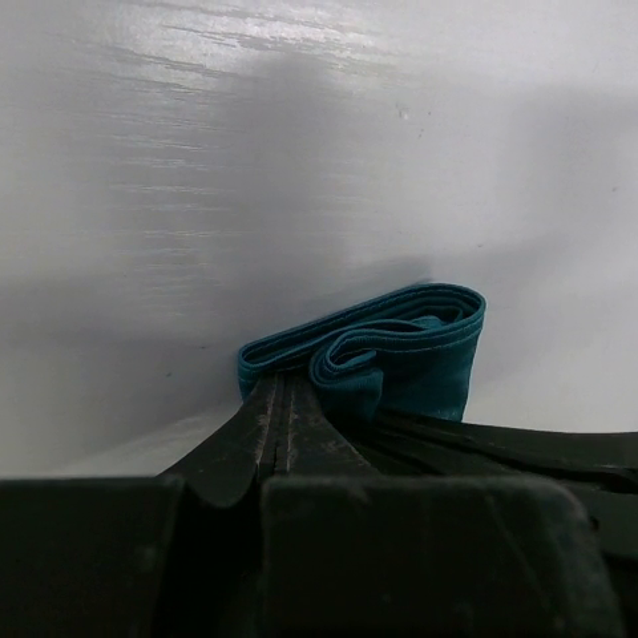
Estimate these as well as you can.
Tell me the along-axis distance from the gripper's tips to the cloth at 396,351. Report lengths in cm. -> 0.5 cm in the pointing direction.
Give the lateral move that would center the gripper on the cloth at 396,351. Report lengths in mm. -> About 31 mm to the right, I think.
